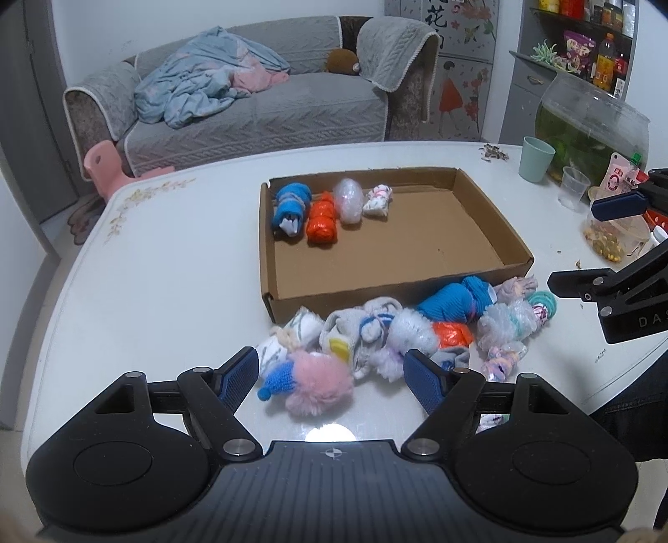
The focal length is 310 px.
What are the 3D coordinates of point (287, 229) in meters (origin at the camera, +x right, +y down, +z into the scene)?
(-0.061, -0.069, 0.400)

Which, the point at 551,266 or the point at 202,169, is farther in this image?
the point at 202,169

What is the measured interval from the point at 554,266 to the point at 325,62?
63.43 inches

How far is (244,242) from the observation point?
429 mm

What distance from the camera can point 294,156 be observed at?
602 millimetres

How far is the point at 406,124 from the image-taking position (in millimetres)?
1300

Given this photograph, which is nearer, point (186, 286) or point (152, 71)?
point (186, 286)

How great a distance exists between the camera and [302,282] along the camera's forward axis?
0.372 m

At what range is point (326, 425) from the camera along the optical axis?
263mm

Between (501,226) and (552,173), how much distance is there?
373mm

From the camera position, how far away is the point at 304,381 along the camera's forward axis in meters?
0.242

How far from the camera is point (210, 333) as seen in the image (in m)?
0.330

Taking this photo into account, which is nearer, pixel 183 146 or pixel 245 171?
pixel 245 171

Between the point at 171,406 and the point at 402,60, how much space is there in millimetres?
1375

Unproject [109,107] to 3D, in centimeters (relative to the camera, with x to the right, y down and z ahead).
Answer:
(-94.8, -74.0, 90.4)

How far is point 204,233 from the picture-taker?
446 millimetres

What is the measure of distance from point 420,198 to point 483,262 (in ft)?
0.521

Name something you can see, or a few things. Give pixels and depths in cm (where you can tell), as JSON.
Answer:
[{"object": "white table", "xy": [146, 272], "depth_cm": 39.6}, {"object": "pink fluffy sock", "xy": [322, 386], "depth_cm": 24.1}, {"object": "shallow cardboard box", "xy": [480, 267]}]
